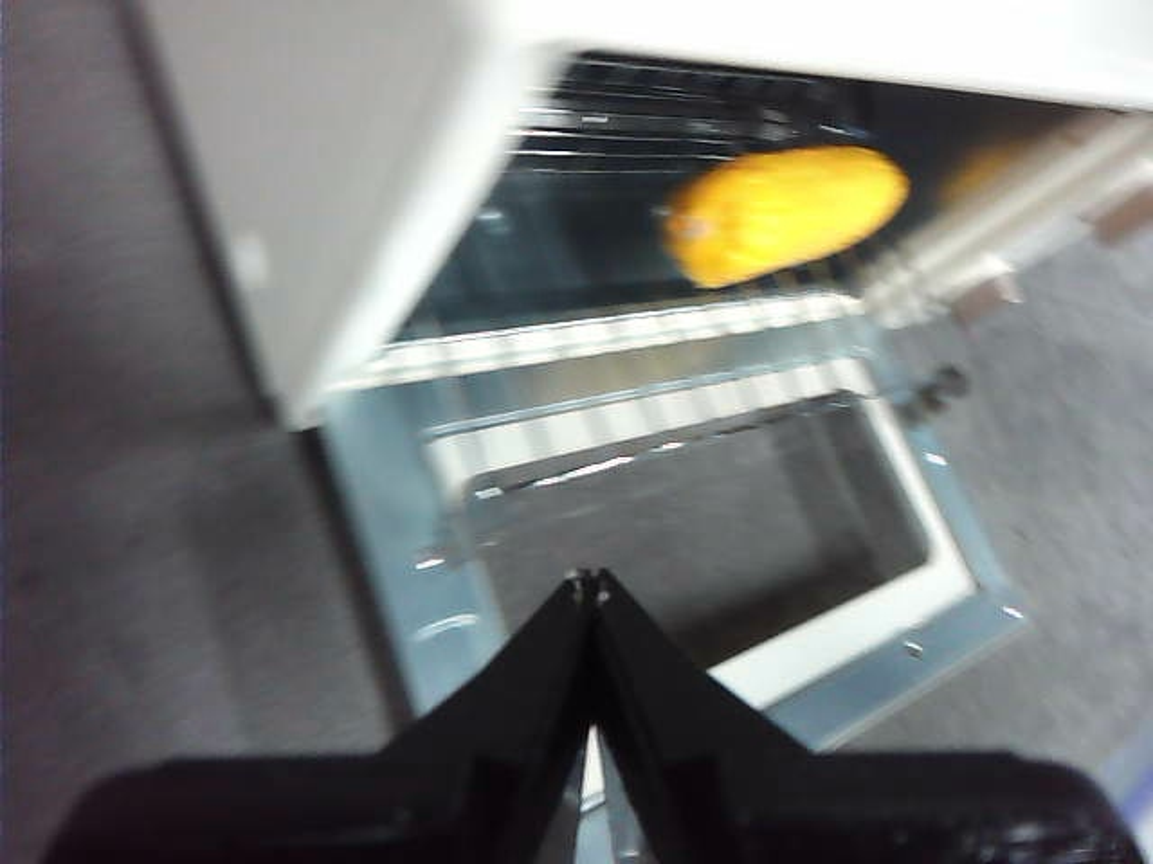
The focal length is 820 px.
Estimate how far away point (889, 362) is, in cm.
44.8
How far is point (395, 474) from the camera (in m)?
0.29
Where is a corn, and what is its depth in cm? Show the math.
Position in the image: (788, 215)
Endpoints: (769, 153), (801, 264)
Apparent size = √((801 - 769)² + (264 - 153)²) = 116 px
Actual size ≈ 4.6 cm
Depth = focal length · actual size / apparent size = 820 · 4.6 / 116 = 32.5 cm
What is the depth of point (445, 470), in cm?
30.6
